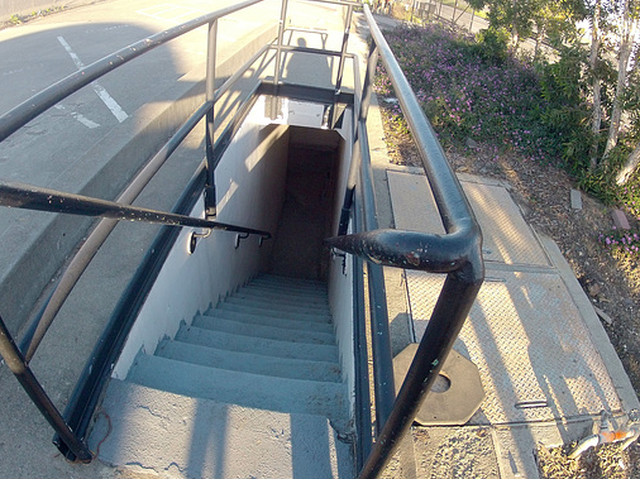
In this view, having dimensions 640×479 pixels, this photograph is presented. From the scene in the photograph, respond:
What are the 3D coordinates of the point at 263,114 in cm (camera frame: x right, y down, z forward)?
(-70, -158, 606)

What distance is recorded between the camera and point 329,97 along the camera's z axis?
552 centimetres

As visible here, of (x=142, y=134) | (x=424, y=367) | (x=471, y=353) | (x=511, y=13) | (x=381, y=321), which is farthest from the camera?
(x=511, y=13)

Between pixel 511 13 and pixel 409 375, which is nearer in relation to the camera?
pixel 409 375

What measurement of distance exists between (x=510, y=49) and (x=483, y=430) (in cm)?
862

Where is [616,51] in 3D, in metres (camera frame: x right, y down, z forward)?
(3.36, -2.13, 5.19)

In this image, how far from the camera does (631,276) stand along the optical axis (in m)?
3.88

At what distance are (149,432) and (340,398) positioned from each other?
86 cm

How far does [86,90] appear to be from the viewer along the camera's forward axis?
216 inches

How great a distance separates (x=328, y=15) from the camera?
13.2 metres

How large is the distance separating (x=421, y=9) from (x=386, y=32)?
1502cm

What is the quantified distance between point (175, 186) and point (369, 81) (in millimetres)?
1553

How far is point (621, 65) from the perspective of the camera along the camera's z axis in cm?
475

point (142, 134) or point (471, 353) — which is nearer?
point (471, 353)

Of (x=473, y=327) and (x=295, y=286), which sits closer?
(x=473, y=327)

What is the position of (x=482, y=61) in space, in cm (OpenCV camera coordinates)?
(275, -301, 789)

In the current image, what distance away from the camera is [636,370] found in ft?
9.95

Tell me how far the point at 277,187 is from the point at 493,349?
28.5ft

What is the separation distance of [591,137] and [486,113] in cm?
130

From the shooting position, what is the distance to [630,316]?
3471mm

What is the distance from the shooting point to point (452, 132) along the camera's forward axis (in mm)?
5486

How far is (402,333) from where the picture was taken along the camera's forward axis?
2.74 meters

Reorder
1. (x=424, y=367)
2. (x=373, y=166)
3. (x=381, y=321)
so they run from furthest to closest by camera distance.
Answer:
(x=373, y=166) → (x=381, y=321) → (x=424, y=367)
